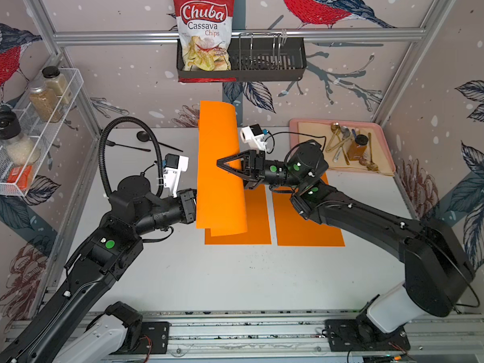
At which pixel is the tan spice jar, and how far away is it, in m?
(53, 80), 0.815 m
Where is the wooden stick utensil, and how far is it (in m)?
(369, 134), 1.200 m
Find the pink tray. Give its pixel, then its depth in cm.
(294, 123), 124.4 cm
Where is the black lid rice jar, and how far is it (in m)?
(21, 150), 0.689 m
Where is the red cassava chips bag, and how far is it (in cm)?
(205, 17), 83.3 cm
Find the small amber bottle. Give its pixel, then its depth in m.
(356, 151), 1.072 m
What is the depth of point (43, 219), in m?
0.920
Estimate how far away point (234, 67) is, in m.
0.949
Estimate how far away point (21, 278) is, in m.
0.816
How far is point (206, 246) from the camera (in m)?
0.914
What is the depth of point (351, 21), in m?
0.946
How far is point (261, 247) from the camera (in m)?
0.907
